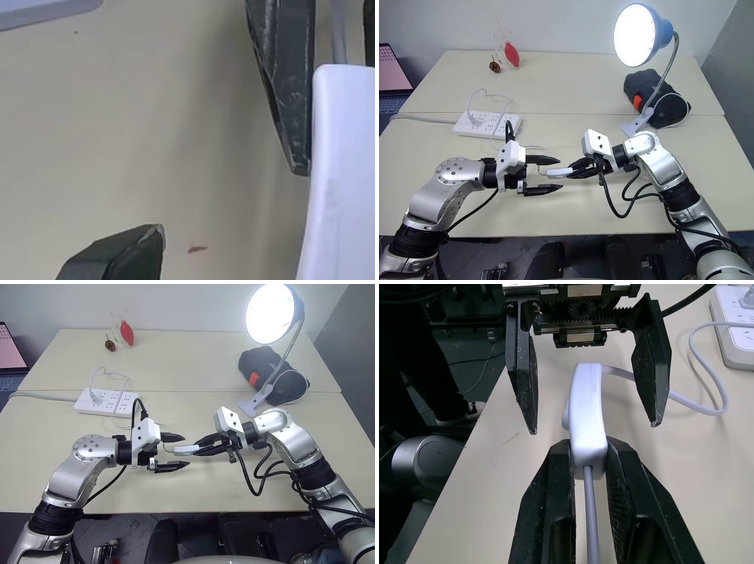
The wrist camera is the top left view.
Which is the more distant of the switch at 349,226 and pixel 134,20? Pixel 134,20
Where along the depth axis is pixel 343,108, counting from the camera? Approx. 9.2 centimetres
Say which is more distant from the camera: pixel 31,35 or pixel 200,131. Pixel 31,35
